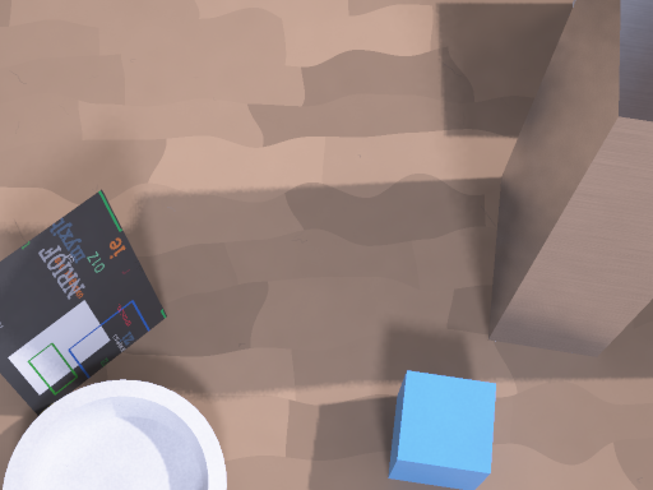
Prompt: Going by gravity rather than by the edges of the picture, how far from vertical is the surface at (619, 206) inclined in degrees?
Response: Approx. 0 deg.

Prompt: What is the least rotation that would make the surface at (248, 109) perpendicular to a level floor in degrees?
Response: Approx. 90 deg.

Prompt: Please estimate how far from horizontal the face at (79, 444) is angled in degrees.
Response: Approx. 0 deg.

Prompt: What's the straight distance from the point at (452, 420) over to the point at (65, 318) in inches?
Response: Approx. 4 inches.

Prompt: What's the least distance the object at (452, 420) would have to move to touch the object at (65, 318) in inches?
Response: Approx. 3 inches.

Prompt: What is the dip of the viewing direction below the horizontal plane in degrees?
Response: Approx. 64 deg.

